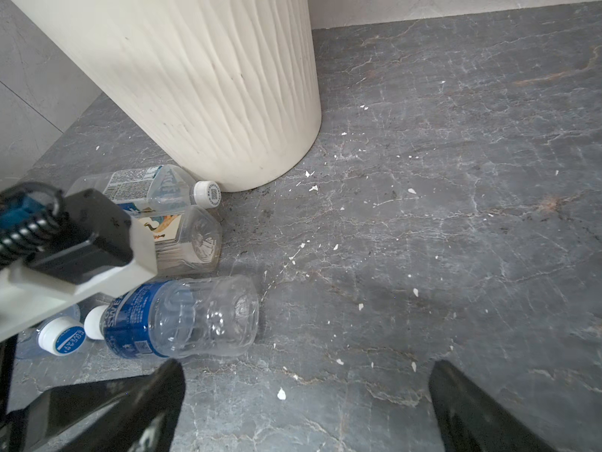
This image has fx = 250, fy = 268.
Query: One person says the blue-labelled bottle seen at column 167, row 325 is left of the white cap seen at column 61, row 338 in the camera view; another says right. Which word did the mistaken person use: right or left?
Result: left
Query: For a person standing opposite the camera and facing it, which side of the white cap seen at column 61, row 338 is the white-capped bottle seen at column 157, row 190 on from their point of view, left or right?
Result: left
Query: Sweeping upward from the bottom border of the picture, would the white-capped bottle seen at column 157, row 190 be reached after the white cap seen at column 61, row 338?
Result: yes
